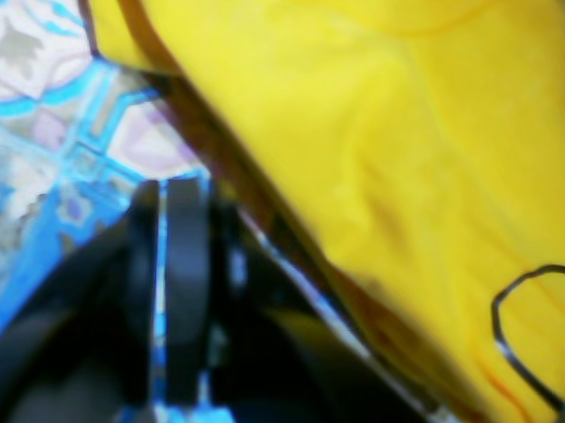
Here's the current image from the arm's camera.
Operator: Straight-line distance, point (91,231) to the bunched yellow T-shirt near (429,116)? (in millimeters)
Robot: 131
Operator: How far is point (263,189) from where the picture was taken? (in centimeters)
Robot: 20
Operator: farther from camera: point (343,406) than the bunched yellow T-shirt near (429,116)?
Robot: No
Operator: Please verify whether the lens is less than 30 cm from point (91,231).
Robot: Yes
